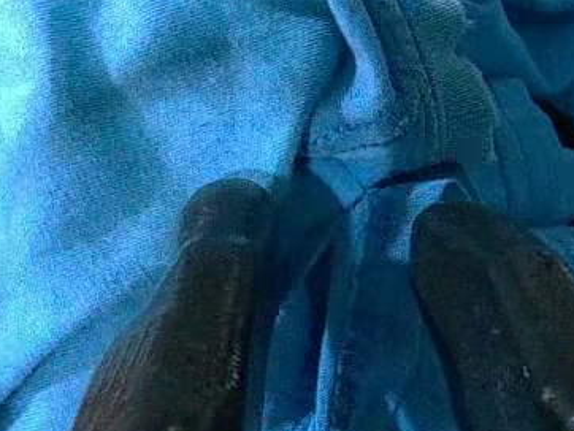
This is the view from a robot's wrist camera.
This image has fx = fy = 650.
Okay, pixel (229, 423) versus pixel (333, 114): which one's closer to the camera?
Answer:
pixel (229, 423)
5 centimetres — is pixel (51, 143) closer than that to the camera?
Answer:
no
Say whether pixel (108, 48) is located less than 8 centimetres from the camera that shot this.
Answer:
no
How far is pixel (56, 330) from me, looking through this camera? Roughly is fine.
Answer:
11 centimetres
